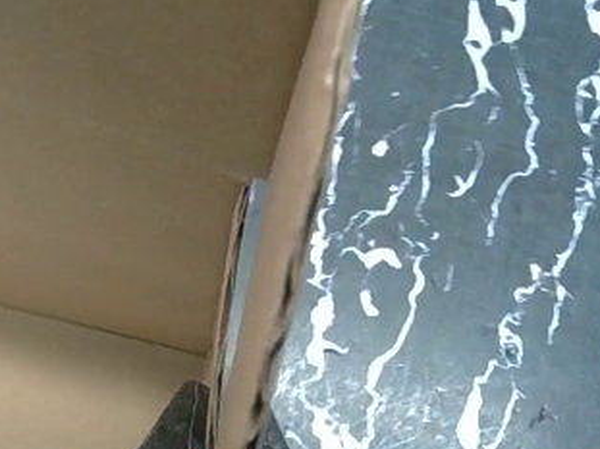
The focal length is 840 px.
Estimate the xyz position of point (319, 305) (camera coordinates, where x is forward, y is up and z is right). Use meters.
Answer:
(0.347, -0.034, 0.008)

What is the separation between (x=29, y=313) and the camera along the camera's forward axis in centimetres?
29.5

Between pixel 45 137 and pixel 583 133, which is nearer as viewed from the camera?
pixel 45 137

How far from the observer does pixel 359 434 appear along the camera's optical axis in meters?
0.335

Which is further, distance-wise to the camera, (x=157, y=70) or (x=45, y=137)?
(x=45, y=137)

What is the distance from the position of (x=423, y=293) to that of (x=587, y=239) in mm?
76

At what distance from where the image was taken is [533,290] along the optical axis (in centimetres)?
35.7

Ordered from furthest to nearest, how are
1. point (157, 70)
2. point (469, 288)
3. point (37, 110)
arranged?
point (469, 288)
point (37, 110)
point (157, 70)

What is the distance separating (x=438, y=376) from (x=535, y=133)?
0.116 metres

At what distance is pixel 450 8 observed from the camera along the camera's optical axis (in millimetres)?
386

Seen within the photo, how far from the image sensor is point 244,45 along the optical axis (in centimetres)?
11.8

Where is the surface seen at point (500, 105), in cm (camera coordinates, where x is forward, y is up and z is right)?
(37.7, 5.1, 8.7)

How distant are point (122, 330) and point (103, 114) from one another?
158 mm

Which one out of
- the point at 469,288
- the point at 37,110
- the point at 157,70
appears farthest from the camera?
the point at 469,288

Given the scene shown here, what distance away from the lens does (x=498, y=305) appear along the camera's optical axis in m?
0.354

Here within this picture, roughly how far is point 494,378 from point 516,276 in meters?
0.045

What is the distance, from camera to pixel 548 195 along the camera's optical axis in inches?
14.49

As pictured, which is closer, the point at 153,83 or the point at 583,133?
the point at 153,83

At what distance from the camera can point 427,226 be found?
1.180ft

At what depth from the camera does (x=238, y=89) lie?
129 millimetres

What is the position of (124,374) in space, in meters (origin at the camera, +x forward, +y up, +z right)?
(0.296, -0.054, -0.063)

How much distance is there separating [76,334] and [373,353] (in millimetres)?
121

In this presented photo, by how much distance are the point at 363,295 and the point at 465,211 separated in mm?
58
